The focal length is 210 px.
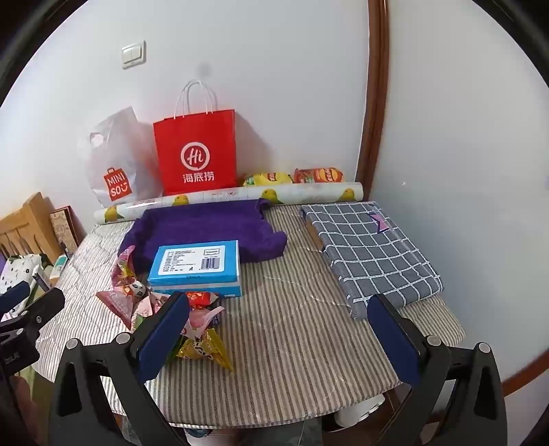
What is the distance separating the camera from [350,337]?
0.281 metres

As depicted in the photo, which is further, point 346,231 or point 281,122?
point 281,122

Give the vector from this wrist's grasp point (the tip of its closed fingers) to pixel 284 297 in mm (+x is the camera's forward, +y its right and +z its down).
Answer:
(218, 7, 71)

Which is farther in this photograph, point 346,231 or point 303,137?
point 303,137

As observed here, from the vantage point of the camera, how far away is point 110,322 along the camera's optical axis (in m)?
0.262

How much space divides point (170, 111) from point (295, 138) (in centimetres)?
42.5

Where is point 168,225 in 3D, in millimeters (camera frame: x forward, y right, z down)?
(510, -297, -21)

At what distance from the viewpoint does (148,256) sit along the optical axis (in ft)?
1.198

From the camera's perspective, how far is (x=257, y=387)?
8.64 inches

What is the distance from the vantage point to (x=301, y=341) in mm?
279

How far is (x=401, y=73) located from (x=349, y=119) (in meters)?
0.265

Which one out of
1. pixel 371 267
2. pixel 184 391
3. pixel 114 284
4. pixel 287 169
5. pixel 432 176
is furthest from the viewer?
pixel 287 169

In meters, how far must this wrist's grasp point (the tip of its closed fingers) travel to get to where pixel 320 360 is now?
0.196

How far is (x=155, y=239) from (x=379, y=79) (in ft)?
2.766

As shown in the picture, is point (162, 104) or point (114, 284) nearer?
point (114, 284)

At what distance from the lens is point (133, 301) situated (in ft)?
0.888

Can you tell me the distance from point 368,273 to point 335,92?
586mm

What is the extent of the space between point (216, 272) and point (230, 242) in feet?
0.253

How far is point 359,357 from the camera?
25.2cm

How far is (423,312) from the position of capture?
0.303 metres

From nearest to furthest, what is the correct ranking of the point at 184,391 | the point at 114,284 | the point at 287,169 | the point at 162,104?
the point at 184,391, the point at 114,284, the point at 162,104, the point at 287,169

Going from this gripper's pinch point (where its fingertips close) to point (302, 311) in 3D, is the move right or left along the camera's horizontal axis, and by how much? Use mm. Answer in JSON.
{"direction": "right", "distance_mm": 36}

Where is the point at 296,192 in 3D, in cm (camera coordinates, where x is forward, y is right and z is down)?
(59.2, 4.9, -11.7)

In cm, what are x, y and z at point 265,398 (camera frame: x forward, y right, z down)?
(20.7, -1.7, 20.8)

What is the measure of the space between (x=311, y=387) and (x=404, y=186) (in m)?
0.607

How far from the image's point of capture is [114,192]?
493 mm

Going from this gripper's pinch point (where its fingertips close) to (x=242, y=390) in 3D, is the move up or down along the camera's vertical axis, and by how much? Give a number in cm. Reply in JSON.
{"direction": "down", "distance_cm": 16.5}
